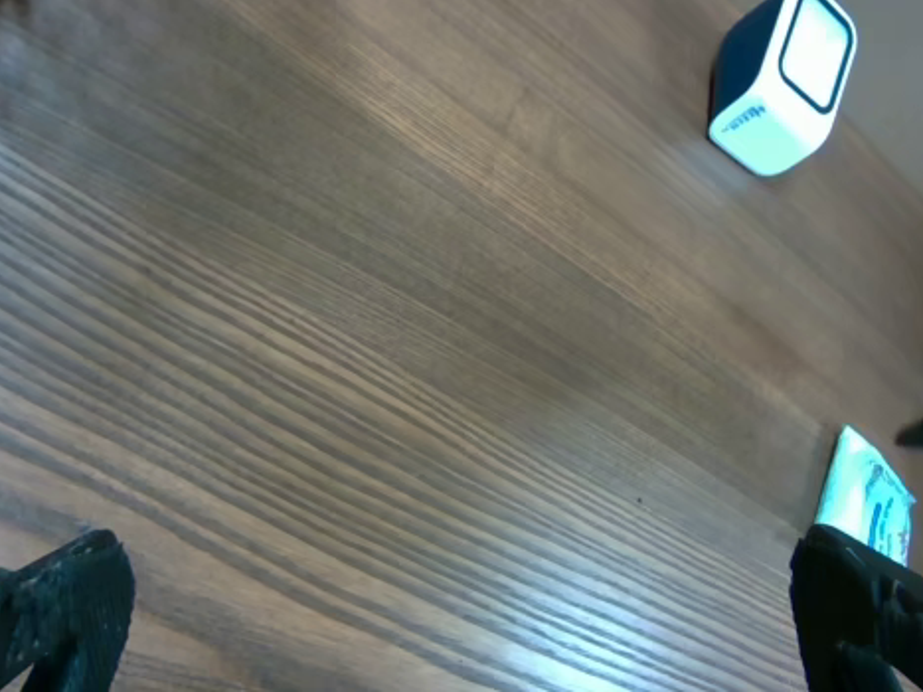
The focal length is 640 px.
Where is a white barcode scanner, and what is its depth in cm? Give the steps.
Location: (785, 58)
Edge pixels: (717, 57), (840, 94)
Span in the image = sqrt((840 - 717)^2 + (94 - 57)^2) = 128 px
Physical span ≈ 10.2 cm
Depth = focal length * physical span / span in the image = 640 * 10.2 / 128 = 51.0 cm
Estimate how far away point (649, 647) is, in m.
0.360
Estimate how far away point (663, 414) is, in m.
0.413
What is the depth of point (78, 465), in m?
0.239
